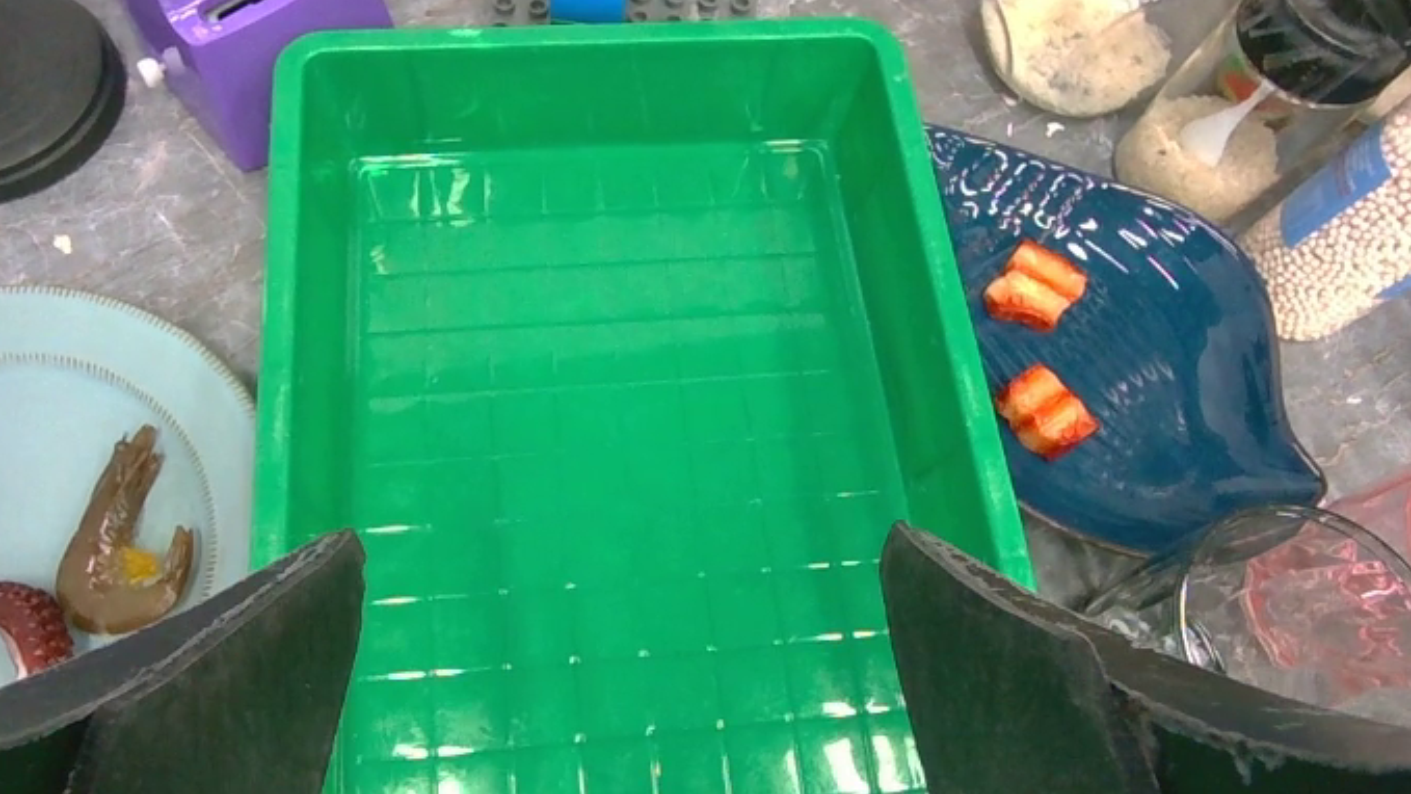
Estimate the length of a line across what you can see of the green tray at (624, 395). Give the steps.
Actual size ≈ 24.6 cm
Opposite edges: (256, 478), (1006, 478)
Size in pixels = 1006 - 256 = 750 px
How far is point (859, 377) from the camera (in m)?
0.373
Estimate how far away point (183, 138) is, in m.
0.396
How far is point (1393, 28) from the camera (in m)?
0.317
